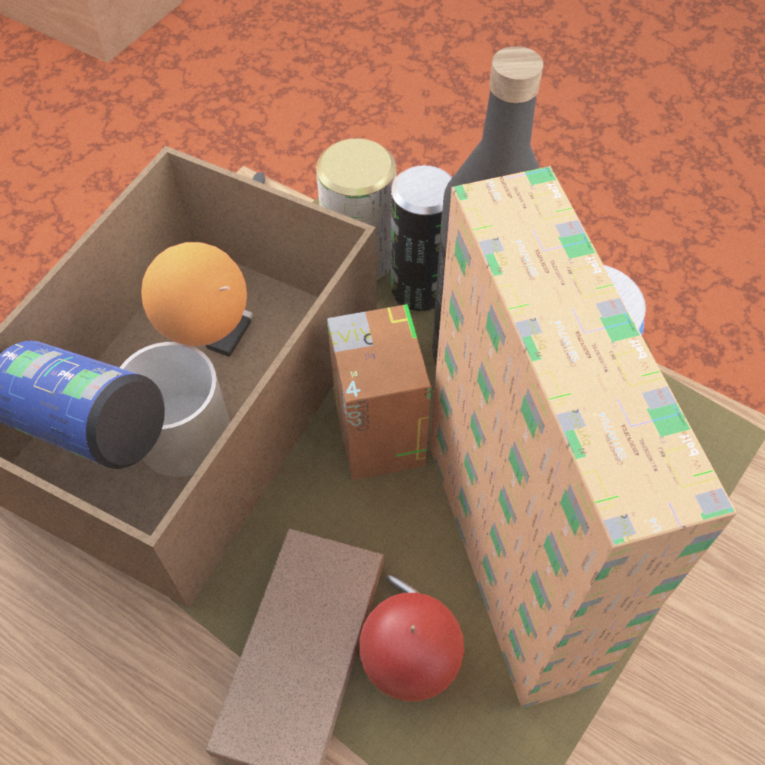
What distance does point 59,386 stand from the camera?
1.943 feet

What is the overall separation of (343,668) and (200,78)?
2.10m

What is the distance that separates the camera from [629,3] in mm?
2549

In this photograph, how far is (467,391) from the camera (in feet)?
1.81

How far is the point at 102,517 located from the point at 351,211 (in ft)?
1.06

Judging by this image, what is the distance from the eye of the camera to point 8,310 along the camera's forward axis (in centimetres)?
196.8

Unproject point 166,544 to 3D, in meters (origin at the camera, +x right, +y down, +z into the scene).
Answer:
(-0.140, 0.105, 0.572)

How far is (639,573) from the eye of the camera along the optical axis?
41.0 centimetres

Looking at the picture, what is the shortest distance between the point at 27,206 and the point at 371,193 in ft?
5.48

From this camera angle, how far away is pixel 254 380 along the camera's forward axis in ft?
2.49

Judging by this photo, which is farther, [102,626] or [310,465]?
[310,465]

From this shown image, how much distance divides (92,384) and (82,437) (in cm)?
3.6

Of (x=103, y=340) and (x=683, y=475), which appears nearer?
(x=683, y=475)

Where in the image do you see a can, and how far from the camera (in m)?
(79, 404), 0.577 m

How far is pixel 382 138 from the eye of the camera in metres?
2.26

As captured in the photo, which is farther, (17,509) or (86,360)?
(17,509)

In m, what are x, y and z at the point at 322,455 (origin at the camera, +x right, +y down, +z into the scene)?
(-0.049, 0.060, 0.724)

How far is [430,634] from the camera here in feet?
1.90
